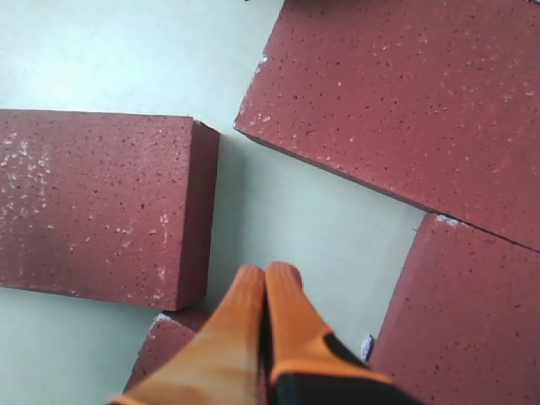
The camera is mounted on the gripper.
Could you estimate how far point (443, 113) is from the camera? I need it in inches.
8.9 inches
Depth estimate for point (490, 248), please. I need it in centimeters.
21.6 centimeters
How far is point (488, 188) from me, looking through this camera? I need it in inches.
8.6 inches
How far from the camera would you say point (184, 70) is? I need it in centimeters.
31.3 centimeters
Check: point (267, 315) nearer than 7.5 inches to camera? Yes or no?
yes
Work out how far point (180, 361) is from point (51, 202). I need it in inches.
9.3 inches
